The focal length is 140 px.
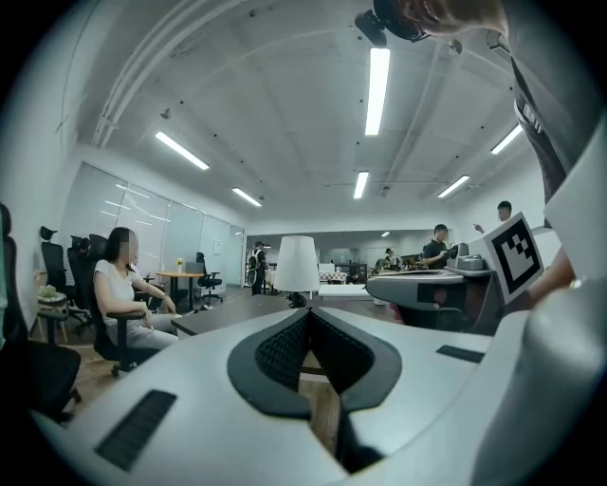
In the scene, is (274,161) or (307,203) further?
(307,203)

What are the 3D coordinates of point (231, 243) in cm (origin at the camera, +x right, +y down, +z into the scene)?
(-237.7, 7.5, 437.1)

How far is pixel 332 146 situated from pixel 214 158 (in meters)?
2.67

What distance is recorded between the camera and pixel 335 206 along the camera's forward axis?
15.499ft

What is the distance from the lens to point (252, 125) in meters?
2.18

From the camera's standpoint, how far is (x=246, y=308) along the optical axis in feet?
2.46

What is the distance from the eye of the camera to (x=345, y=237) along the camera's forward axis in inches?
198.71

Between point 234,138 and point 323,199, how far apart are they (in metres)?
3.24

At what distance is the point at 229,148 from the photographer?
268.4 centimetres

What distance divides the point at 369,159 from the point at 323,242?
3.11m

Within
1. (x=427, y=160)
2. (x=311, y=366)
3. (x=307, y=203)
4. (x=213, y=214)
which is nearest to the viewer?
(x=311, y=366)

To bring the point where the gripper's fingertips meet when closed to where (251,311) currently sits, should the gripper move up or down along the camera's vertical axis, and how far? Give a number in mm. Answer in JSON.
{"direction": "down", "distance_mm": 328}

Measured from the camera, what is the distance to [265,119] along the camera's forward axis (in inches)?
81.17

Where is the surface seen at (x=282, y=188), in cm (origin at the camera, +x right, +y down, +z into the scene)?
(-74.6, -173.3, 451.0)

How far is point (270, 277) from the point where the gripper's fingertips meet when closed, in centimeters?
389.2

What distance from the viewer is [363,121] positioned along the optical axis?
199.8 cm

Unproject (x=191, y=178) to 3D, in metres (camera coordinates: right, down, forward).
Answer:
(-2.771, -1.519, 2.790)

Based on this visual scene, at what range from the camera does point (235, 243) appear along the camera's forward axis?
14.908ft

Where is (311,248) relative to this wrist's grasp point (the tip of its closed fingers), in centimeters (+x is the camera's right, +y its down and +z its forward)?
(1.2, -3.2, 32.8)

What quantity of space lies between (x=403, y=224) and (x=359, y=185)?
104.22 inches

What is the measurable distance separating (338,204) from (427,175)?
2.84 m

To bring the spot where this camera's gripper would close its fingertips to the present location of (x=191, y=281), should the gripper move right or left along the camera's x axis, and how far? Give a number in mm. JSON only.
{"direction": "left", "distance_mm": 2210}

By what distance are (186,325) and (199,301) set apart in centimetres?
320.6

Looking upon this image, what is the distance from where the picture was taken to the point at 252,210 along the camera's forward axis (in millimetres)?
5237

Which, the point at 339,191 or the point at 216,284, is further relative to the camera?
the point at 339,191

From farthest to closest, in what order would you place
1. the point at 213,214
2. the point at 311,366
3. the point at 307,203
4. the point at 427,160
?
the point at 307,203, the point at 213,214, the point at 427,160, the point at 311,366

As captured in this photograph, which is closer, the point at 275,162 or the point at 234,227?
the point at 275,162
